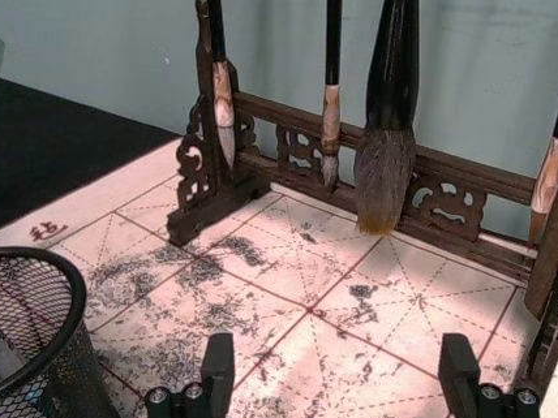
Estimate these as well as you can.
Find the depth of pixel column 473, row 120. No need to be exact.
37 cm
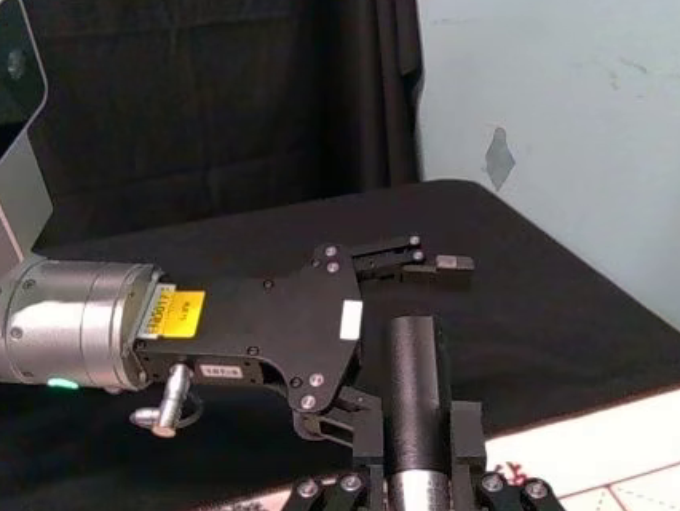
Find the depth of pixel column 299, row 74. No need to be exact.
88 cm
